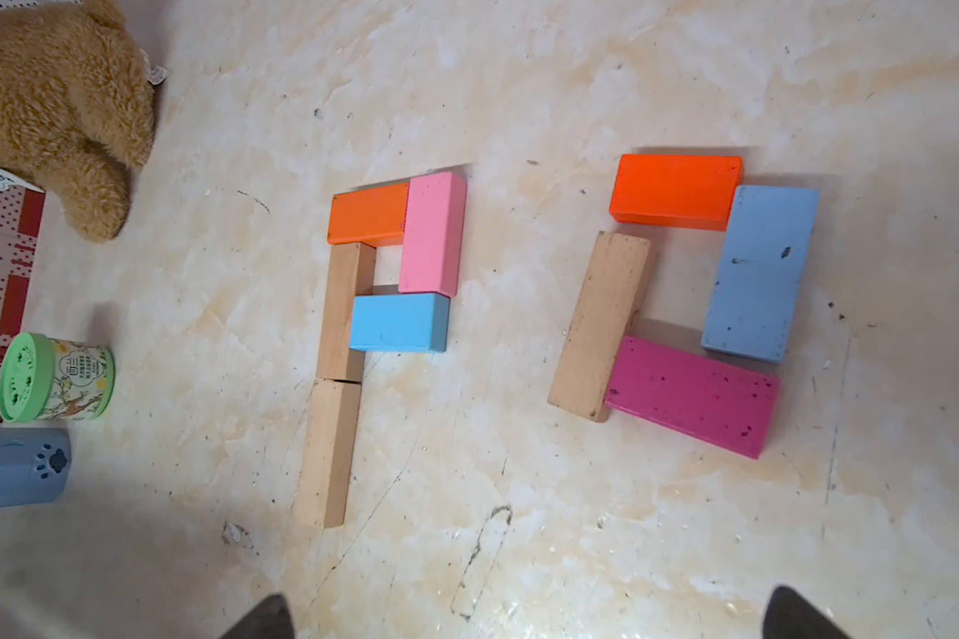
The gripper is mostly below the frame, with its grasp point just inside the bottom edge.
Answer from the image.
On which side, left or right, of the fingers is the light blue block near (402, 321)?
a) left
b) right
a) left
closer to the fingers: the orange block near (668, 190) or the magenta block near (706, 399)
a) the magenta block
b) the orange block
a) the magenta block
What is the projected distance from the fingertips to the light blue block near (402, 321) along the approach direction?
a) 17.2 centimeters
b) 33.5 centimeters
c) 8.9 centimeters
a) 17.2 centimeters
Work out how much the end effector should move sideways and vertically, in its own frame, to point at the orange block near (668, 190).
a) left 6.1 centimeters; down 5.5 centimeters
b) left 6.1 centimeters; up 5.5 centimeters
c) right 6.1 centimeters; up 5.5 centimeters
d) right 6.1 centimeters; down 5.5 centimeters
c) right 6.1 centimeters; up 5.5 centimeters
